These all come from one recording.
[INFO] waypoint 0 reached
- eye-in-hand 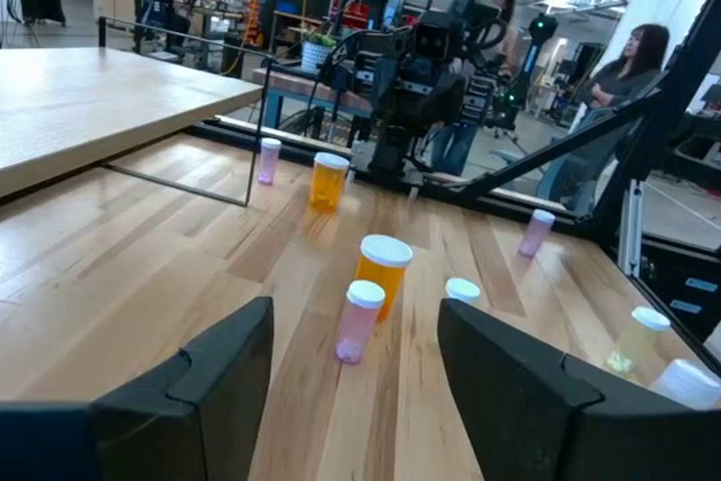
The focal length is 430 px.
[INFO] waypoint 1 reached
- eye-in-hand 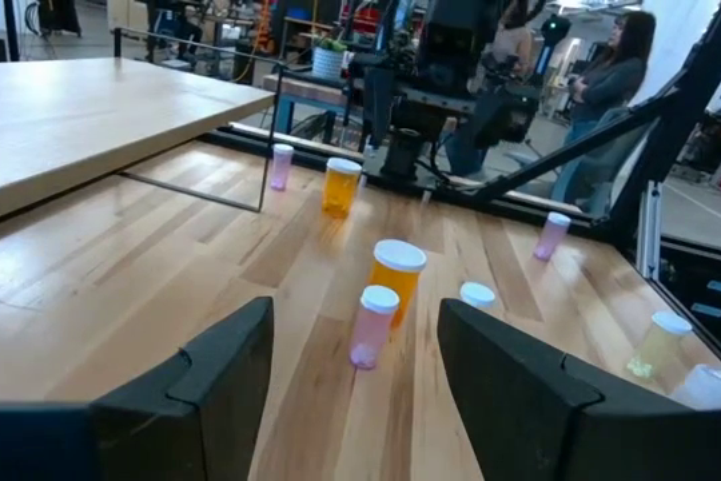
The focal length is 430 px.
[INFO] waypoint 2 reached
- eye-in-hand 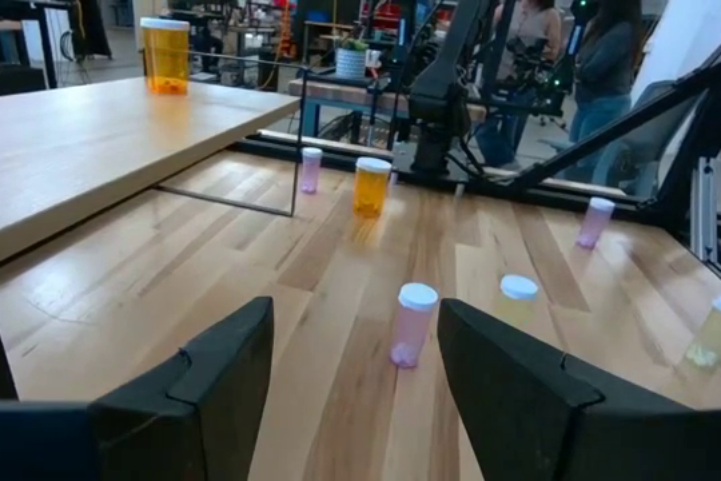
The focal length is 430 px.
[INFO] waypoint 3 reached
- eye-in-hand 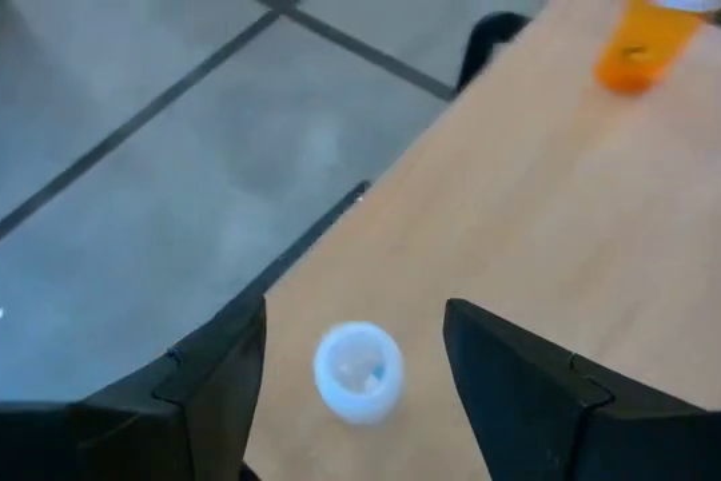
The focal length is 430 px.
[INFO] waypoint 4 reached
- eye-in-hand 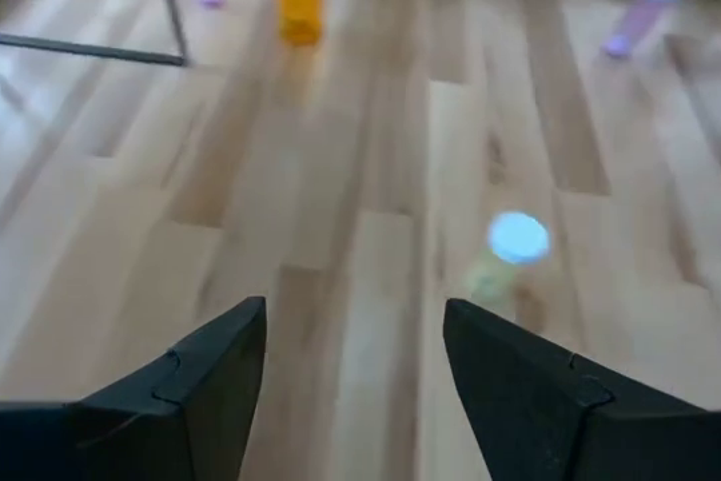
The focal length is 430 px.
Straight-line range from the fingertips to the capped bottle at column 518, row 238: 134 mm.
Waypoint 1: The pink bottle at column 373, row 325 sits 208 mm from the gripper's fingertips.
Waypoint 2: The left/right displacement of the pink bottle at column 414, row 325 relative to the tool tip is 53 mm to the right.
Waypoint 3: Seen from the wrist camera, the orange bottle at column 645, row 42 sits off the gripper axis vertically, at 82 mm up.
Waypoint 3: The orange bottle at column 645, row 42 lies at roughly 258 mm from the camera.
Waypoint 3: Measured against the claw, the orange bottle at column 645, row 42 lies right.
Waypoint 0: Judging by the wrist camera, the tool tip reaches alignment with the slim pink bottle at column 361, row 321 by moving down.
